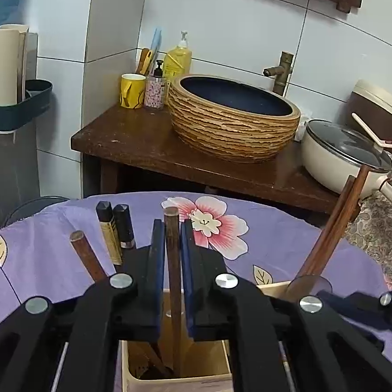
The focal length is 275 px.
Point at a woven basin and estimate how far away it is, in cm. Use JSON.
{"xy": [234, 117], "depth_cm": 60.4}
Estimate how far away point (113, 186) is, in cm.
74.6
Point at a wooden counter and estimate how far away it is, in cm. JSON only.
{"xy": [136, 144], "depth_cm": 70.1}
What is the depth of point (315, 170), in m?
0.644
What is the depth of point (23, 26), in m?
0.481
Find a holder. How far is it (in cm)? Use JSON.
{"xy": [180, 386], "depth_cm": 12.4}
